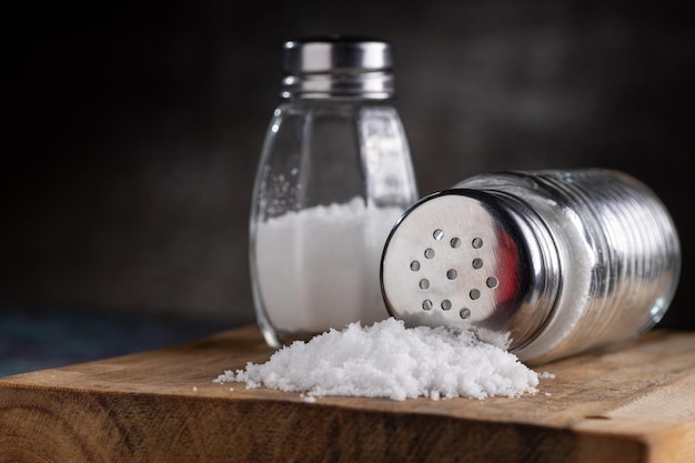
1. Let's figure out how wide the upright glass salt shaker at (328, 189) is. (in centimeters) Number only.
4.8
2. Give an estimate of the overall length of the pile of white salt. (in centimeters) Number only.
8.1
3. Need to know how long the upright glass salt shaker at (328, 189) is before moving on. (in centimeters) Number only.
9.2
